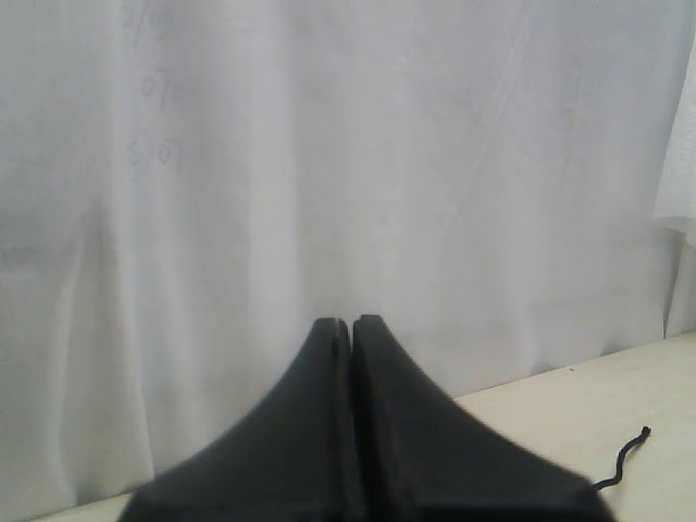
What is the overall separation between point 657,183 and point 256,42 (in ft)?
2.449

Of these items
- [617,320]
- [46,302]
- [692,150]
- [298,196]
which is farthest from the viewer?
[617,320]

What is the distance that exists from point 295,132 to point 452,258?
0.311 m

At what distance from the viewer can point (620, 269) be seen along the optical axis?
969 millimetres

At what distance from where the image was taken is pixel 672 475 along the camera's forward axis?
2.187 ft

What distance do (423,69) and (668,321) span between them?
737 millimetres

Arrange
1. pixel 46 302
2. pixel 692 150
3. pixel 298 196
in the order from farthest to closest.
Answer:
pixel 692 150
pixel 298 196
pixel 46 302

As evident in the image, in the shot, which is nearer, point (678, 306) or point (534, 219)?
point (534, 219)

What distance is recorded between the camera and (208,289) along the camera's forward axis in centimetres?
66.4

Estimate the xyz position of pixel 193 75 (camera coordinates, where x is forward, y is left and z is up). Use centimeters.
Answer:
(60.3, 17.1, 18.1)

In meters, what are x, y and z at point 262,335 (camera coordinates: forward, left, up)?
(0.708, 0.110, -0.130)

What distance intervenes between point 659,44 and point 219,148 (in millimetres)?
736

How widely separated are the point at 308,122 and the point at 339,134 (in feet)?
0.150

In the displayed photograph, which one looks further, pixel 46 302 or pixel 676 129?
pixel 676 129

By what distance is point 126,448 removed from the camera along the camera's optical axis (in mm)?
648

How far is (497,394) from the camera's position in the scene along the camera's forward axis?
87.1 centimetres

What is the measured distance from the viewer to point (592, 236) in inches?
36.13

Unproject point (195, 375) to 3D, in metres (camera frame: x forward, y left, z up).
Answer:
(0.678, 0.190, -0.175)

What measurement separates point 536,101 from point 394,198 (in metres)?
0.270

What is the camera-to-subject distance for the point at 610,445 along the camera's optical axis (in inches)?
28.83

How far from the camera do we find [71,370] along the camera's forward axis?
1.979 ft

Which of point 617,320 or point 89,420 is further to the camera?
point 617,320

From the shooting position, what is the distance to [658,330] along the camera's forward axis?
3.456 feet
